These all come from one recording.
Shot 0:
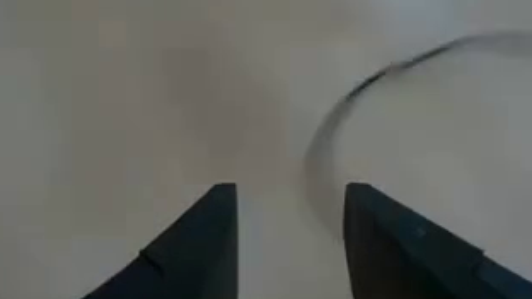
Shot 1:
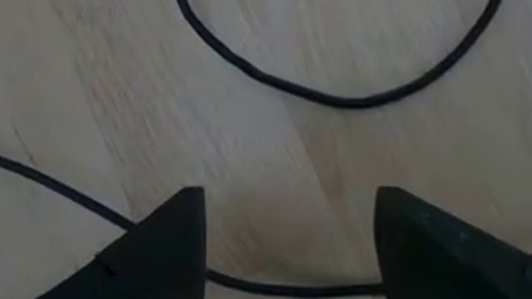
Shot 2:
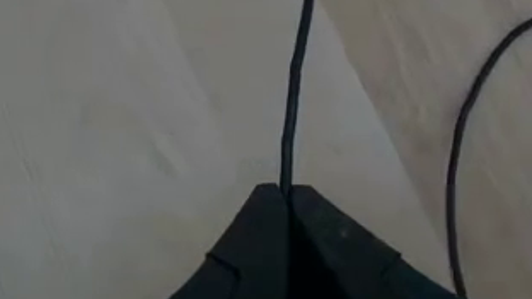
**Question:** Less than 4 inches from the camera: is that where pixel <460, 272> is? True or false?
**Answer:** false

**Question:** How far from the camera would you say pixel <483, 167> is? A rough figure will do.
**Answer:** 6 inches

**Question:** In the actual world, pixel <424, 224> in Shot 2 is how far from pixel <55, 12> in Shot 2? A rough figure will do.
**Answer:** 5 inches

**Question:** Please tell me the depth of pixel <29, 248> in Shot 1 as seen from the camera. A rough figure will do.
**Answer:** 5 inches

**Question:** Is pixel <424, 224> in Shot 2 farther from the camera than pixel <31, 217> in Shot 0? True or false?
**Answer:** false

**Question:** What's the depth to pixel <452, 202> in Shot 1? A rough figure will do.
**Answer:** 5 inches

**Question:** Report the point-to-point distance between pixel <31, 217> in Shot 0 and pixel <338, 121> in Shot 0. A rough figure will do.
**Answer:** 5 inches

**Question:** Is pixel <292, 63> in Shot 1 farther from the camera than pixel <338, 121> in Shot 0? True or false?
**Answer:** false

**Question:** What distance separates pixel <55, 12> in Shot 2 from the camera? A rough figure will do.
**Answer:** 7 inches

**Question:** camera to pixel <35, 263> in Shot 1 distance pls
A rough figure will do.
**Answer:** 5 inches

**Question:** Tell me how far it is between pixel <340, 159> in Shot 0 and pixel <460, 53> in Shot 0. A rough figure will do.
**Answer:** 3 inches

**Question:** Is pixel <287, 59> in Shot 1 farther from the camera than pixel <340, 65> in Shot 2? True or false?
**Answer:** false

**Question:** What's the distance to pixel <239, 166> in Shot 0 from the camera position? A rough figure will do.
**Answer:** 8 inches

